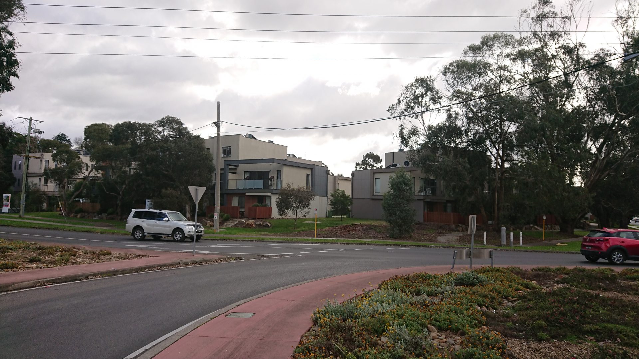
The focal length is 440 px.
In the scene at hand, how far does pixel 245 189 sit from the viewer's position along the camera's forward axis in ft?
155

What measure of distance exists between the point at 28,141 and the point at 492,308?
49.7 m

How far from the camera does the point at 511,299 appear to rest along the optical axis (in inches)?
354

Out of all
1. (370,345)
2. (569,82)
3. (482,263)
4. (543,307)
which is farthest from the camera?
(569,82)

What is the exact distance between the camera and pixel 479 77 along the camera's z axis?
37.9 meters

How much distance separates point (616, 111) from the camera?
37.8 metres

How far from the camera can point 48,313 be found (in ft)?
26.2

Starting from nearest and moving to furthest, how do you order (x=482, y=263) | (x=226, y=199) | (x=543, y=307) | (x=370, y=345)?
(x=370, y=345), (x=543, y=307), (x=482, y=263), (x=226, y=199)

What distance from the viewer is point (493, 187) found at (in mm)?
42031

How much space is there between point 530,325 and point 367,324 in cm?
251

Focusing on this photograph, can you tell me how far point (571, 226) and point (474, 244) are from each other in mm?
16008

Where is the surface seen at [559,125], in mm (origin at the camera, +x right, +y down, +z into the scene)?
(20335, -4545, 36906)

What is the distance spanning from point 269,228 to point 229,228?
342cm

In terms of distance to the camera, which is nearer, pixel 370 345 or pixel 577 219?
pixel 370 345

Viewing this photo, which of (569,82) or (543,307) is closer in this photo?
(543,307)

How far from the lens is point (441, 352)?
5.48m

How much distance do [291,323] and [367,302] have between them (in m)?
1.43

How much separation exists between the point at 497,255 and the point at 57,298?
2030 cm

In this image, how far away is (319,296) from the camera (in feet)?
32.5

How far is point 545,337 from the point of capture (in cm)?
602

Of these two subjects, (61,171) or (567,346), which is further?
(61,171)

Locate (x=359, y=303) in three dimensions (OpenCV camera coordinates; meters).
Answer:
(0.71, 2.19, 7.70)

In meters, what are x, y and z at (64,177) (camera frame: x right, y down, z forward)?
(-30.40, -0.30, 51.94)
